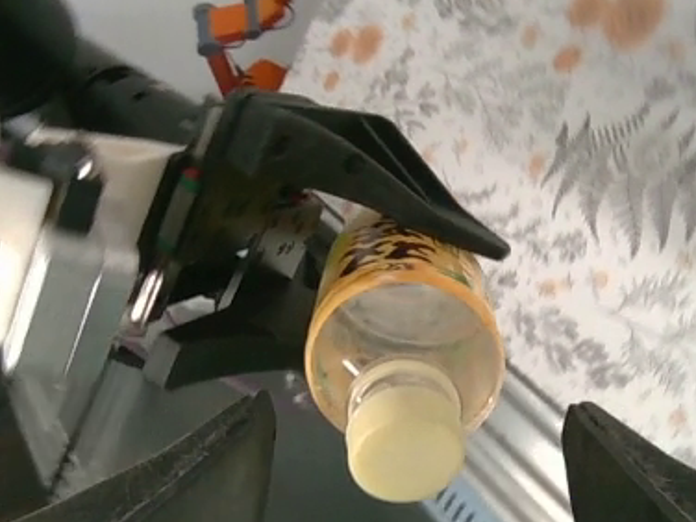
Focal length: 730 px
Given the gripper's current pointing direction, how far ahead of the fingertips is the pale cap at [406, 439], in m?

0.012 metres.

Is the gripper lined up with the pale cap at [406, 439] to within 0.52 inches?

No.

